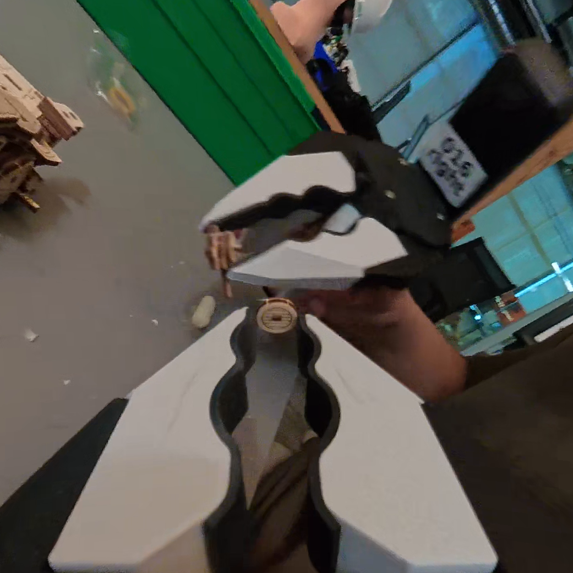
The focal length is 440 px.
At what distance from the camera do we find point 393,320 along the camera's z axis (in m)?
0.316

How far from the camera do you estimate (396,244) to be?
0.235m

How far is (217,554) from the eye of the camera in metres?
0.064

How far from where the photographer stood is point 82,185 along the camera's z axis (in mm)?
253

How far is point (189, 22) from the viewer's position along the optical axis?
417mm

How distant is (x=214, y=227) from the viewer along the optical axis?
7.20 inches

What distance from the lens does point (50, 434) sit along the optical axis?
14.3cm

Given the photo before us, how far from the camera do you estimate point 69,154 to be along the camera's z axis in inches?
10.26
